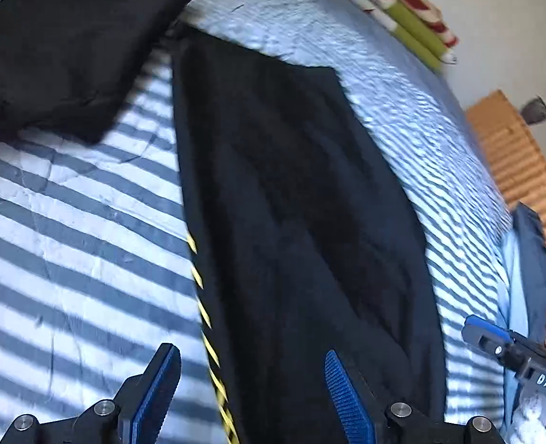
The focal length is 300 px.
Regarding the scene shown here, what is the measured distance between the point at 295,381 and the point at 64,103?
0.257m

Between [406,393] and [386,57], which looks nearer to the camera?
[406,393]

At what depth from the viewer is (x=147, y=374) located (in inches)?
3.08

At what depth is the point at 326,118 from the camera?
0.328 meters

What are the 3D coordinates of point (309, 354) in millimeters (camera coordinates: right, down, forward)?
(28, 95, 197)

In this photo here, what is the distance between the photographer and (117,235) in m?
0.165

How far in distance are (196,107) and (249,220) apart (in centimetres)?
10.9

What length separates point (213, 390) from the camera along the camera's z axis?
15.6 cm

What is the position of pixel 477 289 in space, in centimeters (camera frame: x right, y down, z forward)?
(37.3, 10.4, 42.9)

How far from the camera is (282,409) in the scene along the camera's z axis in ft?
0.549

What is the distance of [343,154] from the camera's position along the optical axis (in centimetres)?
31.2

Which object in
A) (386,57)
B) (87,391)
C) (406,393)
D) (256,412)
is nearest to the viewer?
(87,391)

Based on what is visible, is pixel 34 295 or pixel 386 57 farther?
pixel 386 57

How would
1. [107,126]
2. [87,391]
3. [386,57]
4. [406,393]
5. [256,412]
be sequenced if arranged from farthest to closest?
[386,57], [406,393], [107,126], [256,412], [87,391]

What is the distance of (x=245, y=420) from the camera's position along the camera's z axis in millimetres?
152

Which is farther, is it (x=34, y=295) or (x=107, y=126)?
(x=107, y=126)

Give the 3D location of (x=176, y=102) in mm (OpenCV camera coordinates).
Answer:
(-79, -103, 225)

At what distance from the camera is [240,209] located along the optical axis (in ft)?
0.697

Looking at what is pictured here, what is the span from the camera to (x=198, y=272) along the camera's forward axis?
0.181 metres

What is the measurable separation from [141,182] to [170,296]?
0.081 metres

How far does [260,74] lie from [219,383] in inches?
11.85

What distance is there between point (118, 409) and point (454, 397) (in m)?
0.411

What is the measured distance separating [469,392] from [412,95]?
0.663 m
